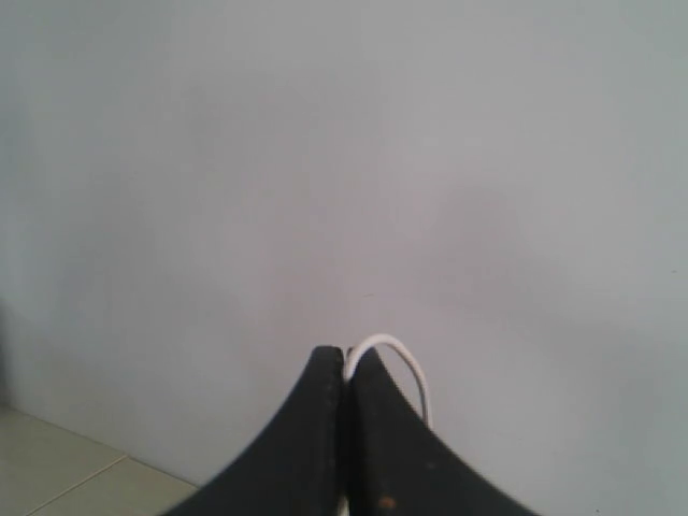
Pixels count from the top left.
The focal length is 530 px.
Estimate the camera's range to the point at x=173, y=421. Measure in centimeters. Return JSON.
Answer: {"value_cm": 83.9}
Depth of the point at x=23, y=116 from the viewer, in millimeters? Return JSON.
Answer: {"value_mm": 858}
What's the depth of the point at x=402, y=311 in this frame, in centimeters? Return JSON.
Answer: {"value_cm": 58.6}
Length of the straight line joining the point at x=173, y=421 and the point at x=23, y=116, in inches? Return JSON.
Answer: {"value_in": 21.4}
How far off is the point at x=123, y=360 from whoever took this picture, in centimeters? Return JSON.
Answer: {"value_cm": 86.8}
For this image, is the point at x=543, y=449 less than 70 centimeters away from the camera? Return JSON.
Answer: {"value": true}
